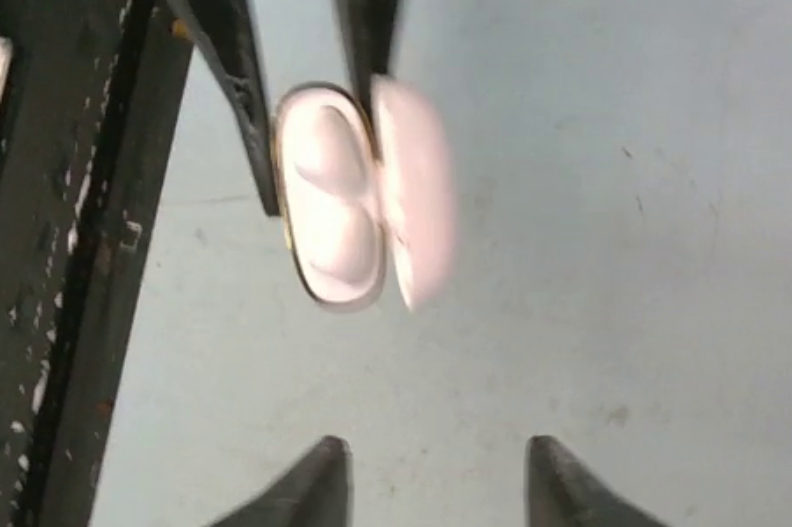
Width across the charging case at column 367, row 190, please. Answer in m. From the image, the width of the charging case at column 367, row 190 is estimated at 0.041 m.
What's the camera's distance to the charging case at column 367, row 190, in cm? Relative to the camera, the charging case at column 367, row 190 sits at a depth of 17.8 cm.
